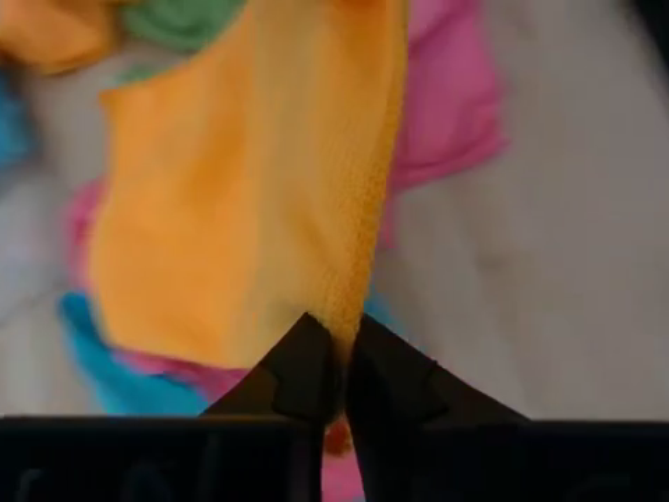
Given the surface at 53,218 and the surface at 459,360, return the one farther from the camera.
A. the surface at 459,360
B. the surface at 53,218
B

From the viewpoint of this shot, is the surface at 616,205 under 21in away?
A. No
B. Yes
B

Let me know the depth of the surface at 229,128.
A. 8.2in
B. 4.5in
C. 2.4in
A

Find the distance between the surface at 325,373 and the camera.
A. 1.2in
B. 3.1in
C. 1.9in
B

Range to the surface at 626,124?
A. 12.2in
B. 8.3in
A

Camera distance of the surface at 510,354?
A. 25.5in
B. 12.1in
B

